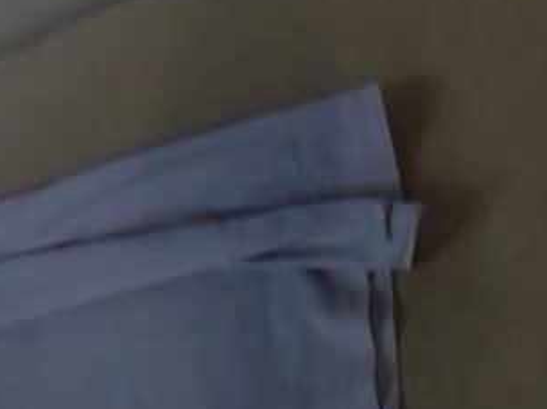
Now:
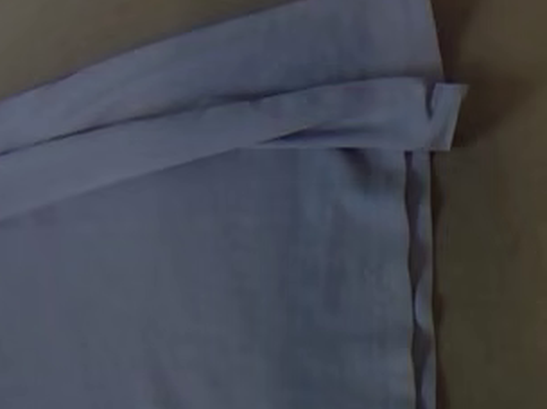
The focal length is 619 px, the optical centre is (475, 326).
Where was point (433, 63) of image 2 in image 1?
[391, 181]
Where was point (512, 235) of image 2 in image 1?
[473, 348]
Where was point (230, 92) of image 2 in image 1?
[199, 211]
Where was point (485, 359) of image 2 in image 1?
out of view
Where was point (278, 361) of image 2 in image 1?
out of view
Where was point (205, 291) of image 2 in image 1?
[184, 408]
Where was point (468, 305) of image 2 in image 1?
out of view
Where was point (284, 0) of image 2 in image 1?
[247, 115]
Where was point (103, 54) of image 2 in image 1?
[76, 166]
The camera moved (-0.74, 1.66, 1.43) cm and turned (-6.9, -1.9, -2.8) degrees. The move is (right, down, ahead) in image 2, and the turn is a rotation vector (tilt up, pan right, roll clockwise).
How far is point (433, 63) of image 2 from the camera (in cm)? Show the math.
In image 1: (391, 181)
Lens distortion: too large to triangulate
Depth by eye ~ 29.0 cm
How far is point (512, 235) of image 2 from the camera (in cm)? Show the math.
In image 1: (473, 348)
Lens distortion: small
Corrected for the turn = (473, 348) rotated by (6.9, 1.9, 2.8) degrees = (494, 274)
Parallax in y = 274 - 235 = 39 px
Pixels from centre = 274 - 326 = -52 px
Depth = (focal length * move down - pixels from centre * move ahead) / parallax = (619 * 1.66 - (-52) * 1.43) / 39 = (1027.54 - (-74.36)) / 39 = 1101.9 / 39 = 28.3 cm
